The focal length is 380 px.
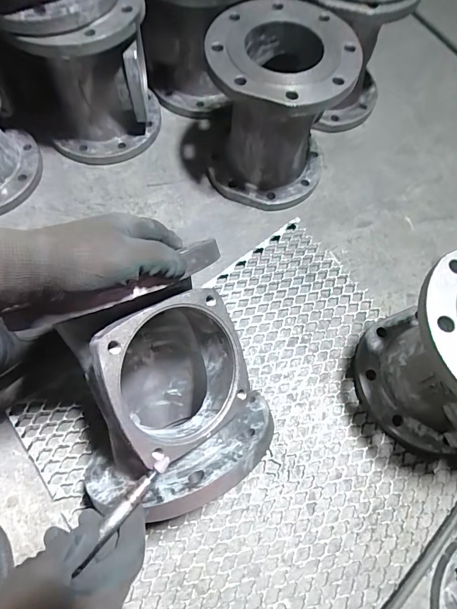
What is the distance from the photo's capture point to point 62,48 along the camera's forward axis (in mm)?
595

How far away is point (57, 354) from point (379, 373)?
0.539 m

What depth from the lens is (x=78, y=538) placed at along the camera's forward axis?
0.309m

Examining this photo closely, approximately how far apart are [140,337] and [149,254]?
23.6 centimetres

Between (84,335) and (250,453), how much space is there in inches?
8.51

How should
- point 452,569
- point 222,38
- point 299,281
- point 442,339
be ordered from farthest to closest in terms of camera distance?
point 299,281 > point 222,38 > point 452,569 > point 442,339

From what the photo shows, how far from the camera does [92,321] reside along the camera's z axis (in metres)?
0.368

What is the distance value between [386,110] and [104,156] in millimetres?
648

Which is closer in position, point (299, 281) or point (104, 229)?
point (104, 229)

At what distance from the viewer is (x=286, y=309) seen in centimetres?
70.3

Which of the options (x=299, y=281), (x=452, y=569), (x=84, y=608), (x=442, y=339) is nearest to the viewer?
(x=84, y=608)

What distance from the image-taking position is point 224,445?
436 mm

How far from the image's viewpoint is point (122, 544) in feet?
1.032

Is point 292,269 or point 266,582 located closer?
point 266,582

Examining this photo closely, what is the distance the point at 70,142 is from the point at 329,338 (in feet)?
2.181

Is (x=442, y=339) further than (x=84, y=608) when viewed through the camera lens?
Yes

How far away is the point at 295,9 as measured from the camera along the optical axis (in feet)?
2.099

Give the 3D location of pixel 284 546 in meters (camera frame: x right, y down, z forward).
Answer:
(0.081, 0.352, 0.547)

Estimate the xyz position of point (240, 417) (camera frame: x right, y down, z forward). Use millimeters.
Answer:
(15, 145, 485)

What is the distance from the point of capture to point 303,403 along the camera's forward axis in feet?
2.084

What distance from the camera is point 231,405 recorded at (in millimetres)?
424

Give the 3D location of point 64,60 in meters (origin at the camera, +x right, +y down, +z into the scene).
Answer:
(-0.256, -0.380, 0.610)

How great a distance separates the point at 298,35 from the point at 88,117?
41.5cm
